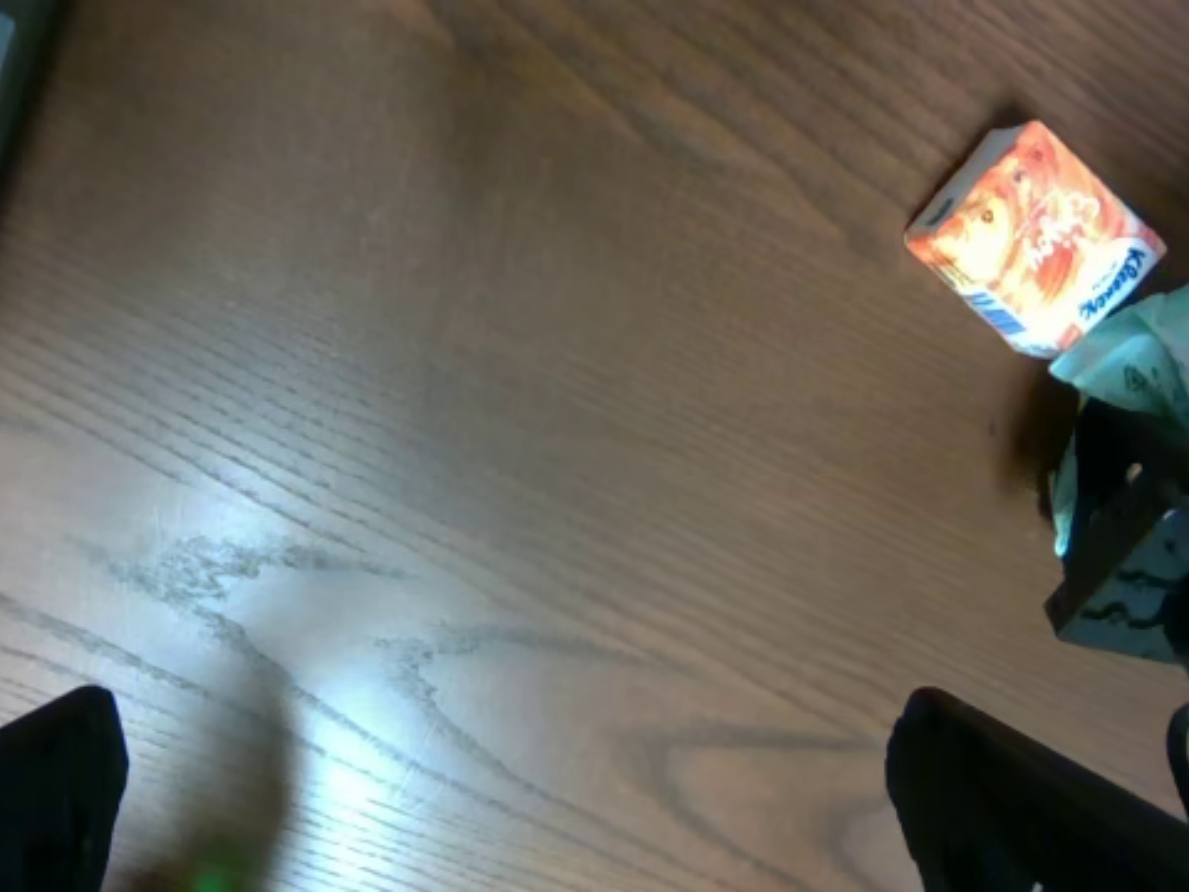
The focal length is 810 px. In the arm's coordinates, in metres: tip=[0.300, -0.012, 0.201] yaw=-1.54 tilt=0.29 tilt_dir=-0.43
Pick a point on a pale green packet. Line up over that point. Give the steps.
Pale green packet: at (1145, 362)
Going straight down, the gripper lands at: (427, 430)
Error right in the picture ≈ 0.255 m
Error up in the picture ≈ 0.027 m
Picture right, in the arm's axes = (cos(yaw), sin(yaw)) = (cos(-1.54), sin(-1.54)) = (0.031, -1.000)
Picture up, in the arm's axes = (-sin(yaw), cos(yaw)) = (1.000, 0.031)
Move = error right × picture right + error up × picture up = 0.255 × (0.031, -1.000) + 0.027 × (1.000, 0.031) = (0.035, -0.254) m
Target = tip + move = (0.300, -0.012) + (0.035, -0.254) = (0.335, -0.266) m
Distance to move = √(0.035² + (-0.254)²) = 0.256 m
Lined up to begin with (within 0.02 m)? 0.256 ≥ 0.02, so no
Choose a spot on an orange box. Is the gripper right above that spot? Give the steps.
Orange box: at (1029, 236)
Going straight down, the gripper lands at: (427, 430)
Error right in the picture ≈ 0.209 m
Error up in the picture ≈ 0.072 m
Picture right, in the arm's axes = (cos(yaw), sin(yaw)) = (cos(-1.54), sin(-1.54)) = (0.031, -1.000)
Picture up, in the arm's axes = (-sin(yaw), cos(yaw)) = (1.000, 0.031)
Move = error right × picture right + error up × picture up = 0.209 × (0.031, -1.000) + 0.072 × (1.000, 0.031) = (0.078, -0.207) m
Target = tip + move = (0.300, -0.012) + (0.078, -0.207) = (0.378, -0.219) m
Distance to move = √(0.078² + (-0.207)²) = 0.221 m
Lined up (within 0.02 m)? 0.221 ≥ 0.02, so no
